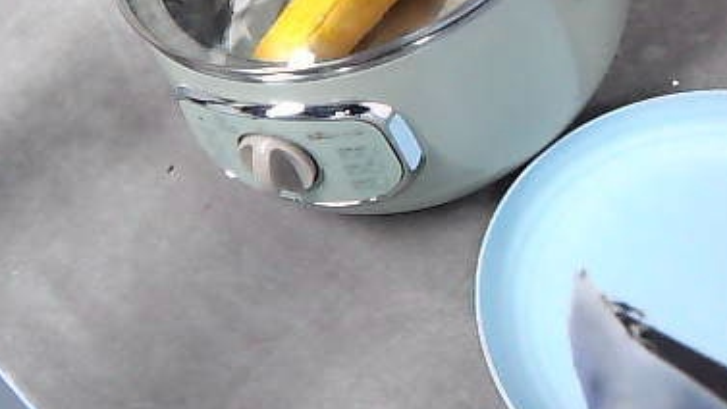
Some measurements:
Input: How far to the side of the end effector does the pot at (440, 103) lie?
A) 7cm to the left
B) 7cm to the right
Output: B)
Input: For alignment with the light-blue plate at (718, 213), would you move the gripper left or right?
A) right
B) left
Output: A)
Input: the knob less than 58cm from the end effector fingertips
A) Yes
B) No
Output: A)
